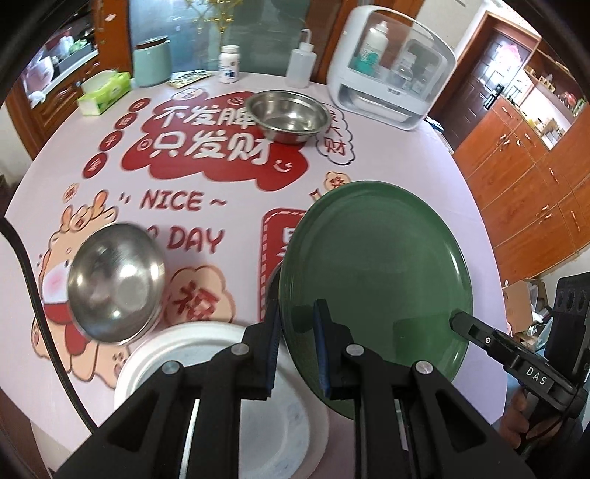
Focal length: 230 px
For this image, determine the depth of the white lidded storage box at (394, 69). 35.9 cm
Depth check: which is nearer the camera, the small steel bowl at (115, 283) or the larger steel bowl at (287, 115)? The small steel bowl
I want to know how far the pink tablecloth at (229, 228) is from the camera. 27.6 cm
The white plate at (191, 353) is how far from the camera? 19.6 cm
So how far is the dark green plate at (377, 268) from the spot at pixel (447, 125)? 319.9 cm
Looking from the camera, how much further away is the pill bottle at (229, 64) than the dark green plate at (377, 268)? 23.4 cm
